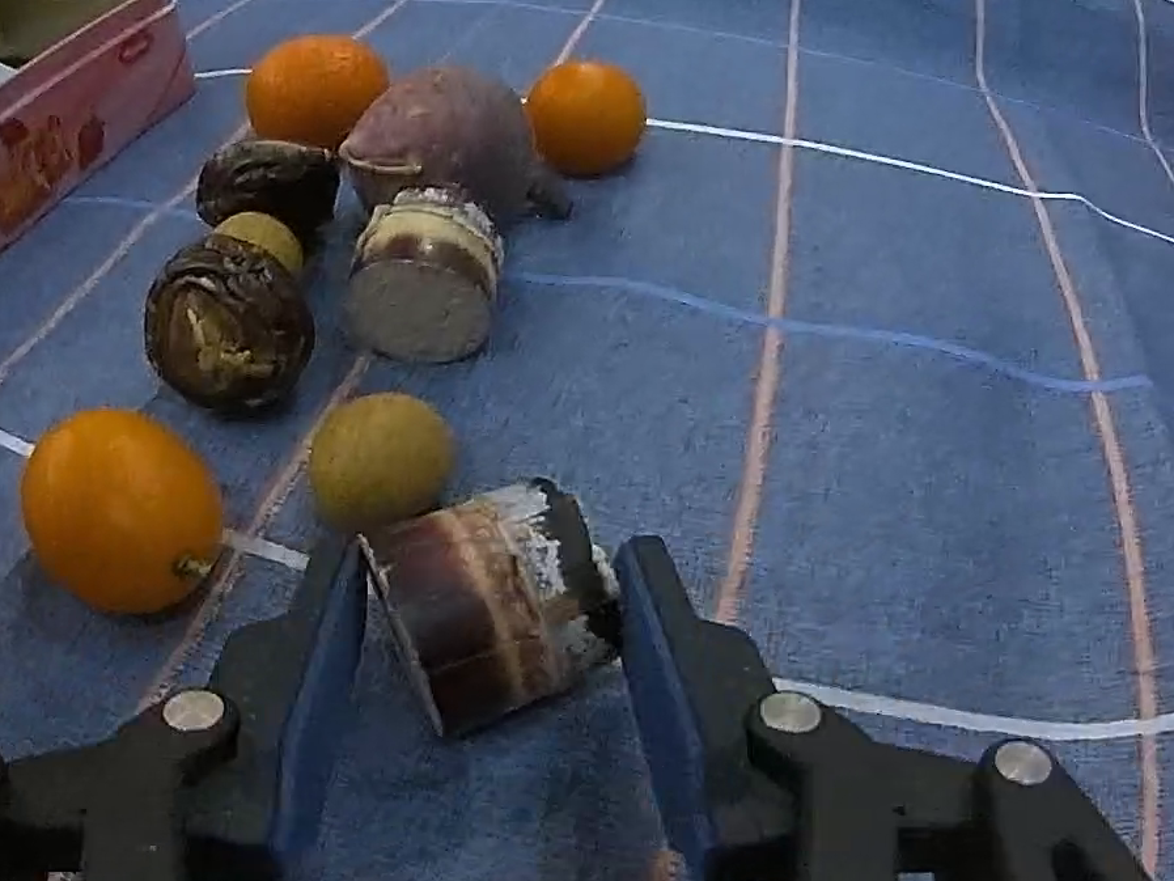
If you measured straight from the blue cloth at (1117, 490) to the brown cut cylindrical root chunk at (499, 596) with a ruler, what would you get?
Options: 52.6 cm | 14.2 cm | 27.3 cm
14.2 cm
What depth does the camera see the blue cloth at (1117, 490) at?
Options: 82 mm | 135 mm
135 mm
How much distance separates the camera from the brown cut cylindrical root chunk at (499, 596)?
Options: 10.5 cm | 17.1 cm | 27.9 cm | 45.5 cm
10.5 cm
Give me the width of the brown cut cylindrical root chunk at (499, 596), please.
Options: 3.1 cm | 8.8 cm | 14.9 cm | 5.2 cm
3.1 cm
